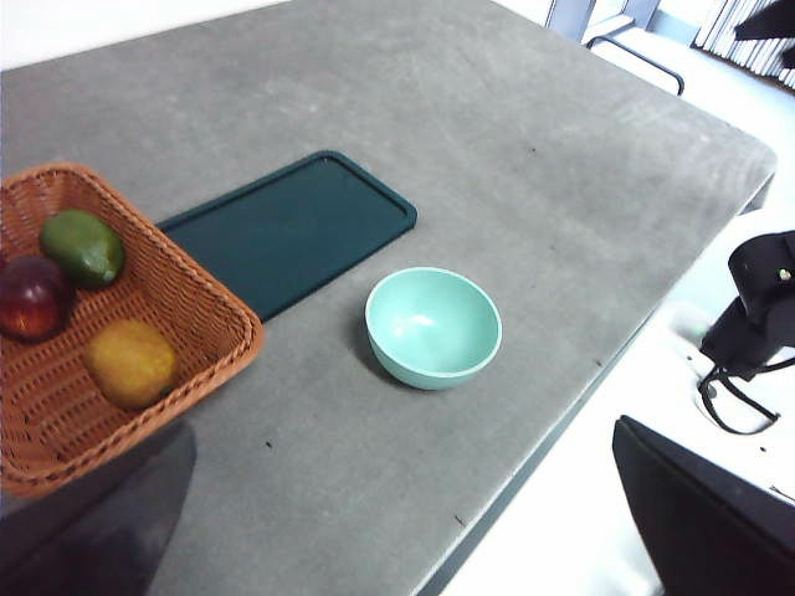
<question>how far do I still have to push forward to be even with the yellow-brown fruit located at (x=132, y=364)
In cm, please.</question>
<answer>Around 26.3 centimetres to go.</answer>
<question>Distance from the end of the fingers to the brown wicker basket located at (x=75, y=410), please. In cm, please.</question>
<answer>I'd put it at 40.1 centimetres.</answer>
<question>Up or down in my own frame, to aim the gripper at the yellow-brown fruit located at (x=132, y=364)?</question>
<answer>For pointing at the yellow-brown fruit located at (x=132, y=364), the required vertical shift in the tool frame is down.</answer>
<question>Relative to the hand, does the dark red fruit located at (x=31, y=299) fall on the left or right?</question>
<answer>I'm going with left.</answer>
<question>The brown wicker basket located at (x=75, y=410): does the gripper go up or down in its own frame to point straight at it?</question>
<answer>To aim directly at the brown wicker basket located at (x=75, y=410), the end effector must shift, in its own frame, down.</answer>
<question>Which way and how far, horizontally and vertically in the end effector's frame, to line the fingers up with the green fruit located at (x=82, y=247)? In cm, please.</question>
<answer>In the gripper's own frame, pointing the fingers straight at the green fruit located at (x=82, y=247) calls for a shift of 26.9 centimetres left and 5.3 centimetres down.</answer>
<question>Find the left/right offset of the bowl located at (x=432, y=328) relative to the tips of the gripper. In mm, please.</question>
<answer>Looks like 23 millimetres right.</answer>
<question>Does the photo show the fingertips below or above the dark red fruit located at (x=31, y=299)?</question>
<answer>The fingertips appear below the dark red fruit located at (x=31, y=299) in the photo.</answer>
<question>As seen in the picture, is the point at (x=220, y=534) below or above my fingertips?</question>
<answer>In the picture, the point at (x=220, y=534) is below the fingertips.</answer>
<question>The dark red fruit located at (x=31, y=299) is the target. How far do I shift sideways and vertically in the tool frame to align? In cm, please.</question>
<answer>Aligning the claw with the dark red fruit located at (x=31, y=299) in the tool frame takes 28.4 centimetres left and 7.9 centimetres down.</answer>
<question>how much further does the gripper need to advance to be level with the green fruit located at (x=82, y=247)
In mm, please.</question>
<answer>The green fruit located at (x=82, y=247) is 349 millimetres ahead.</answer>
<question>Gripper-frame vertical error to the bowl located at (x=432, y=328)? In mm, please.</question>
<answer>The TCP, moving up or down in the tool frame to center on the bowl located at (x=432, y=328), needs to go 140 millimetres down.</answer>
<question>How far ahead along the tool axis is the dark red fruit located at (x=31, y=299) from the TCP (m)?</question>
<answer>0.295 metres along the approach axis.</answer>
